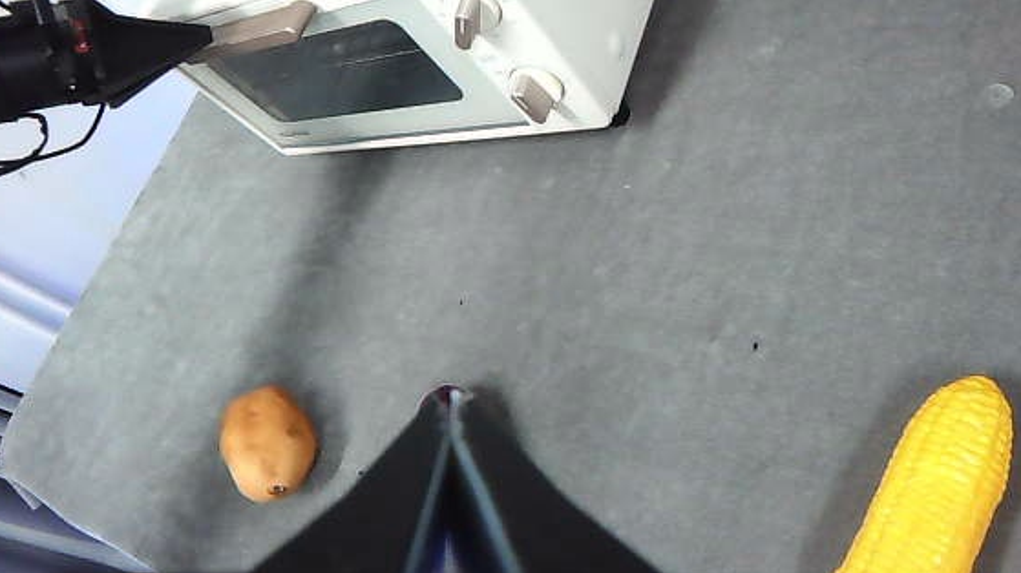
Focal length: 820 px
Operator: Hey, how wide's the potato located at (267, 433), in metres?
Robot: 0.063 m
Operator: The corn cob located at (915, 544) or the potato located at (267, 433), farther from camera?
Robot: The potato
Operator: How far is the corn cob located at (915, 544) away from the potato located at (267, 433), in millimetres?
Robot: 399 mm
